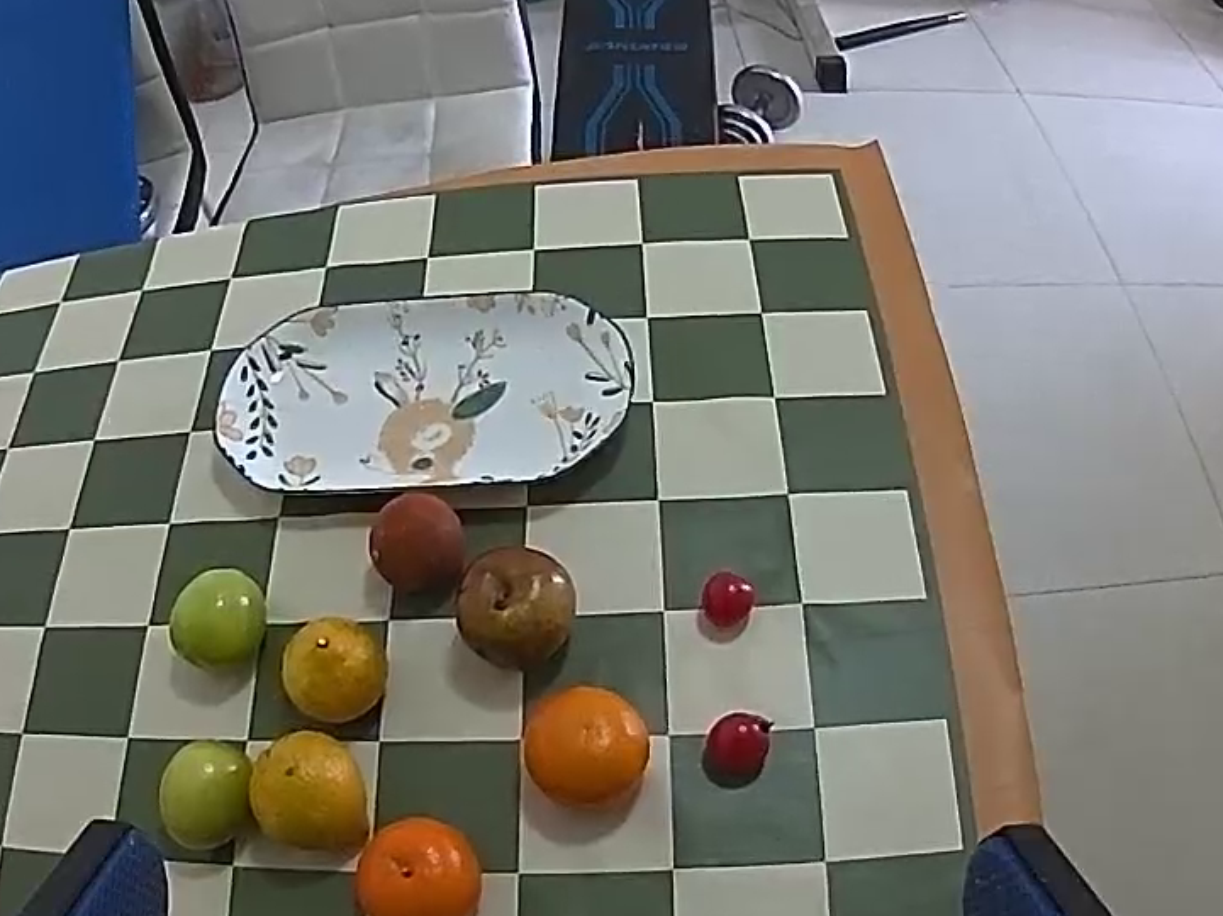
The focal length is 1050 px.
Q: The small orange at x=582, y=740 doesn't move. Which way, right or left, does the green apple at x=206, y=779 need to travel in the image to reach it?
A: right
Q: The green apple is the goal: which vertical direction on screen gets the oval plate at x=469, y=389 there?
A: down
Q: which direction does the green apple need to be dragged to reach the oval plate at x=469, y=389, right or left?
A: right
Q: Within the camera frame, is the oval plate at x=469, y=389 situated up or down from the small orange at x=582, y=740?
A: up
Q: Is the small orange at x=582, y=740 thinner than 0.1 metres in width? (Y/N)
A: Y
